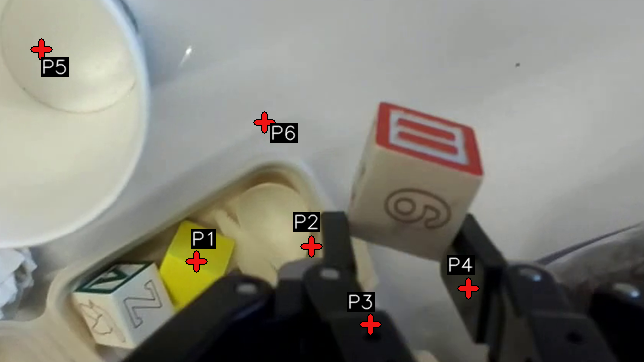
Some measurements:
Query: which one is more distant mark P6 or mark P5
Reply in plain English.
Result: The more distant is mark P6.
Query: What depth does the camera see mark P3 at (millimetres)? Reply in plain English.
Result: 100 mm from the camera.
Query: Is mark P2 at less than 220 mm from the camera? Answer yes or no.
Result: no
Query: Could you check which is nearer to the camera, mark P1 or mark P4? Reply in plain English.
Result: Going with mark P4.
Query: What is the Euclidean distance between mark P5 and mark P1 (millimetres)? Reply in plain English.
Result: approx 119 mm
